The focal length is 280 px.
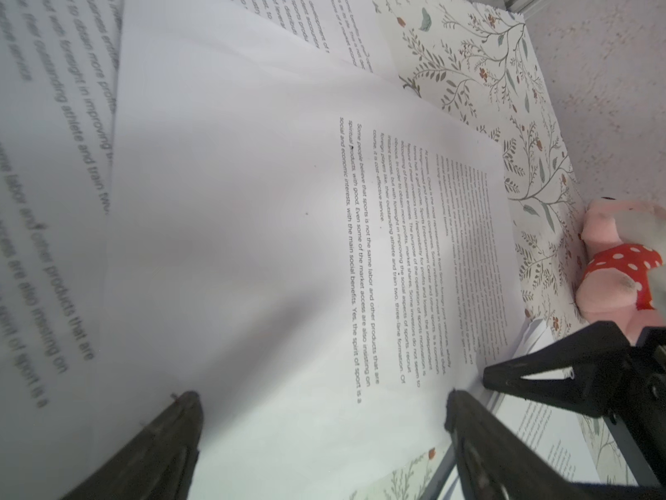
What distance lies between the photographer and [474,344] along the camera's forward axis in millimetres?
194

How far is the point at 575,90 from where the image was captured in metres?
0.423

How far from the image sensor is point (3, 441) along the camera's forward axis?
7.1 cm

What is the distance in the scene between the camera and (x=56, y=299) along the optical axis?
0.080 metres

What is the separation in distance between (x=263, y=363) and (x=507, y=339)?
199 mm

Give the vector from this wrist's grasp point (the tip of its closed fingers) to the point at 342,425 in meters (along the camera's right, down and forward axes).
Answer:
(0.006, 0.024, 0.033)

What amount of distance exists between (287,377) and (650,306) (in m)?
0.376

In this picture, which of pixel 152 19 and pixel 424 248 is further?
pixel 424 248

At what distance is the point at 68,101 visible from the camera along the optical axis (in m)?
0.088

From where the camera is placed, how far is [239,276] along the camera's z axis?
0.363ft

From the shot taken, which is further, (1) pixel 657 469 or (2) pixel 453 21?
(2) pixel 453 21

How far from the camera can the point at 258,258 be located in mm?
116

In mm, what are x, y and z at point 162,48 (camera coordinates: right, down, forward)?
(-66, -73, 107)

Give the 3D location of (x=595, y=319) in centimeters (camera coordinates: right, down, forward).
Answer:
(28.8, 7.1, 31.0)

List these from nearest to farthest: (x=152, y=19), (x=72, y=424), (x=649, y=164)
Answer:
(x=72, y=424) < (x=152, y=19) < (x=649, y=164)

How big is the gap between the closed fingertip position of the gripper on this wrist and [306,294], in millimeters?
46

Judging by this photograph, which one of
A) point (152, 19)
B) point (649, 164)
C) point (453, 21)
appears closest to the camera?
point (152, 19)

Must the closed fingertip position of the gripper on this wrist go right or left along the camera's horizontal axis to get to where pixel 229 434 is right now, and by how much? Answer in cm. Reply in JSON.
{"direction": "left", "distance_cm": 3.5}

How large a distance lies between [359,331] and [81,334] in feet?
0.349

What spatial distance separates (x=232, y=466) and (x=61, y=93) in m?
0.131

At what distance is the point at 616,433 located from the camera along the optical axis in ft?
0.577

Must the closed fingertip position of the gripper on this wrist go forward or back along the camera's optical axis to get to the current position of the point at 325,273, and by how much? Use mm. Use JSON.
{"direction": "forward", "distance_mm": 39}

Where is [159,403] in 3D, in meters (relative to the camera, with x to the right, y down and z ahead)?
(-0.056, 0.047, 0.090)

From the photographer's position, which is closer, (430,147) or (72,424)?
(72,424)

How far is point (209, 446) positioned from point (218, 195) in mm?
85

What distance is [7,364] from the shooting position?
7.3 centimetres

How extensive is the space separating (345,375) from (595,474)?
1.033 ft
